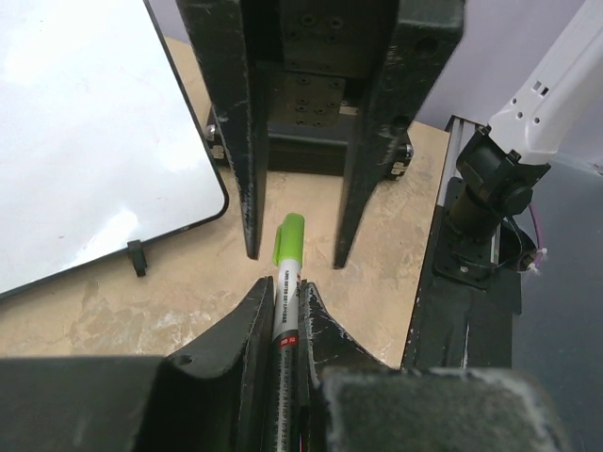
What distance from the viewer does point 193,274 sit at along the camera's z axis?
1.360ft

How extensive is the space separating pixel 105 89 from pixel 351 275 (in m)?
0.349

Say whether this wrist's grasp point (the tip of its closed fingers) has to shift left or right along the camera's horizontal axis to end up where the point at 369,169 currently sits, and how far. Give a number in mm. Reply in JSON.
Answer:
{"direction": "right", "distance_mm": 35}

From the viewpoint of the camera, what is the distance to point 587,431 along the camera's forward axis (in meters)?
0.358

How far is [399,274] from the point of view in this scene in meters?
0.458

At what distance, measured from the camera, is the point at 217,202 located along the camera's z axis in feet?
1.409

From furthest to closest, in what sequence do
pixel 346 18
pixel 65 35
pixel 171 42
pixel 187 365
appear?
pixel 171 42 > pixel 65 35 > pixel 346 18 > pixel 187 365

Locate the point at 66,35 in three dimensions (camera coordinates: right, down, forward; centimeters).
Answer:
(-25.9, -20.8, 39.0)

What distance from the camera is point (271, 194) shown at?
51.4 centimetres

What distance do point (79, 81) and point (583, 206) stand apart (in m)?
0.730

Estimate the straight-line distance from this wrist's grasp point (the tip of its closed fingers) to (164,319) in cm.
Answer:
27.5

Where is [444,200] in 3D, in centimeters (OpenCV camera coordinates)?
(20.7, -4.4, 55.5)

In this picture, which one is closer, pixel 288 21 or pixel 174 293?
pixel 288 21

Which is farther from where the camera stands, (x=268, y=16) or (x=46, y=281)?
(x=46, y=281)

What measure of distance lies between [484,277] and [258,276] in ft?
0.921

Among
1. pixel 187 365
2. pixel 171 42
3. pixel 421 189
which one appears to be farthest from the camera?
pixel 171 42

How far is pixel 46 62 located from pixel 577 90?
1.708ft

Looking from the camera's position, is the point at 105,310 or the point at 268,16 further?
the point at 105,310

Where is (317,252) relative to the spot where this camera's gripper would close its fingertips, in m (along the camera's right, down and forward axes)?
(0.020, 0.005, 0.311)

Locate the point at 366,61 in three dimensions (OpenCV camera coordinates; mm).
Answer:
(22, -61, 133)

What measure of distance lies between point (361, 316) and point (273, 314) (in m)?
0.320

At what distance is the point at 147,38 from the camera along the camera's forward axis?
0.424 metres

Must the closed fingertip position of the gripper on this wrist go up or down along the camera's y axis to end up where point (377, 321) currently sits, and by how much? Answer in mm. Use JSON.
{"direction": "down", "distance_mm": 79}

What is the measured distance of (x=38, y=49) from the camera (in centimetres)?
37.7

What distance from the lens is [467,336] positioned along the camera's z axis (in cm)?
40.7

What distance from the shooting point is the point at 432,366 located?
1.253 ft
